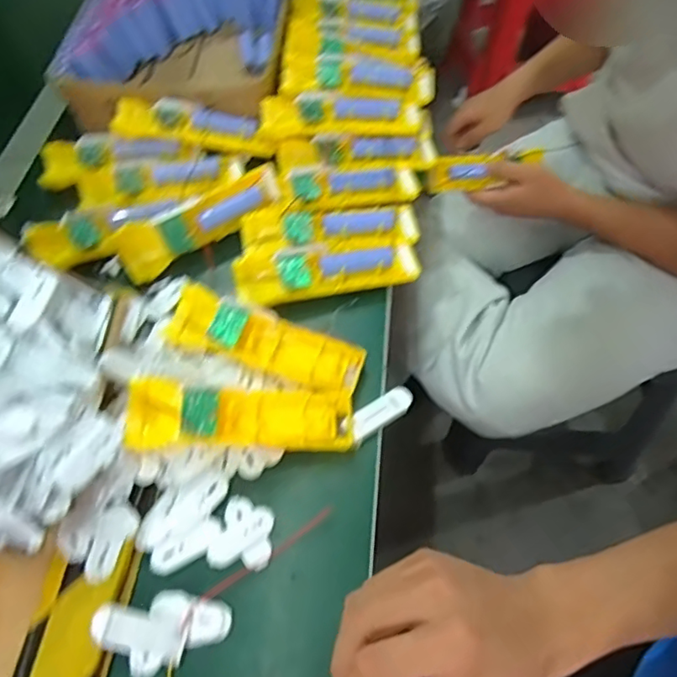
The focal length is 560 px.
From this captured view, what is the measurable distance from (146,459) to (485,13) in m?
1.722

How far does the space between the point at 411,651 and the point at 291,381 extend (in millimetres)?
228

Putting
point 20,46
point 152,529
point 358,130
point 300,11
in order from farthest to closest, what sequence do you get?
1. point 20,46
2. point 300,11
3. point 358,130
4. point 152,529

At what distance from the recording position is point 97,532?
1.251 ft

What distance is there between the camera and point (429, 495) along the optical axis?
1155 mm

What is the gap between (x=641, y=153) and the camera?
25.57 inches

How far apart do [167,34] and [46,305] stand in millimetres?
475

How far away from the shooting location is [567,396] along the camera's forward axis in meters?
0.587

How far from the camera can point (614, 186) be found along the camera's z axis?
0.710 metres

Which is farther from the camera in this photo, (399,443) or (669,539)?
(399,443)

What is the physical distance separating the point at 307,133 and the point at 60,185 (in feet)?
0.840

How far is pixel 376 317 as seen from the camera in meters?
0.505

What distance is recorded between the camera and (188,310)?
1.507 feet

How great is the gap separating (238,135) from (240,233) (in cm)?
11.7

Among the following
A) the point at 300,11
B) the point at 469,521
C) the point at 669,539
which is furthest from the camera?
the point at 469,521

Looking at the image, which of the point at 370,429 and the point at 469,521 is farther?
the point at 469,521

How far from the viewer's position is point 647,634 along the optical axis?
32.2 centimetres

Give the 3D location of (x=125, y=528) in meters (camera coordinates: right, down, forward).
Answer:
(-0.146, 0.131, 0.385)

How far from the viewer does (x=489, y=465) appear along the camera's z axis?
1.174 m

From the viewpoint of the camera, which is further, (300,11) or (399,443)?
(399,443)

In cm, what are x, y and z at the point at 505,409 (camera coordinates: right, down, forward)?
(17.0, 7.2, 57.1)

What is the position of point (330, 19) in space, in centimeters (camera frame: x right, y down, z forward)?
(-1.0, -39.6, 69.6)

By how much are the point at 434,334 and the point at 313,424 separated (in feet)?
0.806
